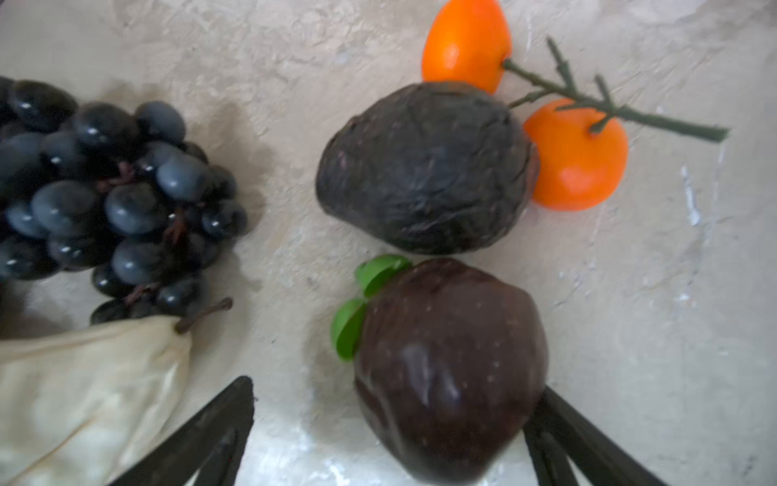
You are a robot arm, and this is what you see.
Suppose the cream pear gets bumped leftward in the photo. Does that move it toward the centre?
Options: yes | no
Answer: no
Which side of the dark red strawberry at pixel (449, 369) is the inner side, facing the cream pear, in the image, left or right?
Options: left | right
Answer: left
